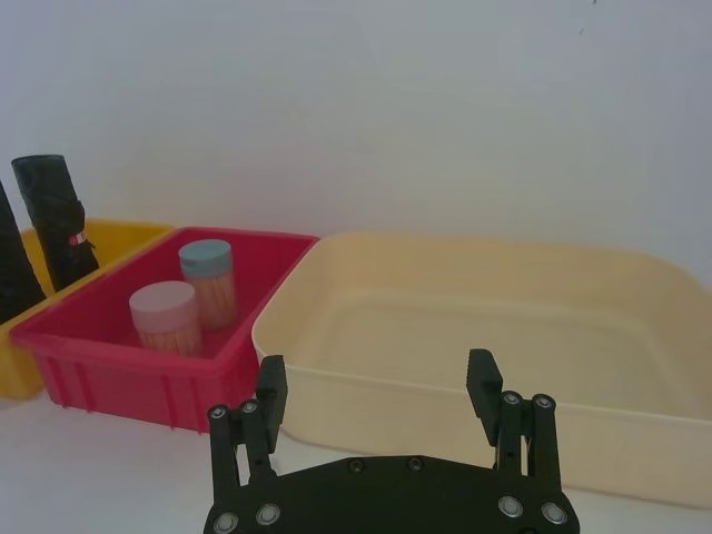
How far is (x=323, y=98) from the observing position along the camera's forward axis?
48.5 cm

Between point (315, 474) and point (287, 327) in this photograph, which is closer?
point (315, 474)

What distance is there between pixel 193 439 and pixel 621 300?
425mm

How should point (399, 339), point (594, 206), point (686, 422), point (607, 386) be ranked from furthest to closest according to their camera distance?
point (594, 206)
point (399, 339)
point (607, 386)
point (686, 422)

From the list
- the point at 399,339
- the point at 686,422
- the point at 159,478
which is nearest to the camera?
the point at 686,422

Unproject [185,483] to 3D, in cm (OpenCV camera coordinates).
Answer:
(-11.3, 14.4, 28.8)

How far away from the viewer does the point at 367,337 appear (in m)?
0.439

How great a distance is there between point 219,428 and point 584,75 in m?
0.456

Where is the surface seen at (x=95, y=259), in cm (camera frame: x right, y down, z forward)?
(-29.9, -0.7, 49.9)

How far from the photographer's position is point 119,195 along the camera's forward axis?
60.0 cm

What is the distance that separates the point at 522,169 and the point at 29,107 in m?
0.629

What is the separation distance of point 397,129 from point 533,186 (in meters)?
0.160

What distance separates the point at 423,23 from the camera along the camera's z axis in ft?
1.424

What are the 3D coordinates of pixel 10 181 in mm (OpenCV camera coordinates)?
(-508, -124, 639)

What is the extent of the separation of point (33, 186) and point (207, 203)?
191 millimetres

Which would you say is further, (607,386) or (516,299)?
(516,299)

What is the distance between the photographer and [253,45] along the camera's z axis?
0.478 m

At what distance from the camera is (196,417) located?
1.042 feet

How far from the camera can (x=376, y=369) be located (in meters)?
0.395

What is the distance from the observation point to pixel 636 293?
441mm

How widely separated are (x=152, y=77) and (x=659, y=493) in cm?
61.6

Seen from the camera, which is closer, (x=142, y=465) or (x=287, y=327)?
(x=142, y=465)

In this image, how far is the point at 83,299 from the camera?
382mm
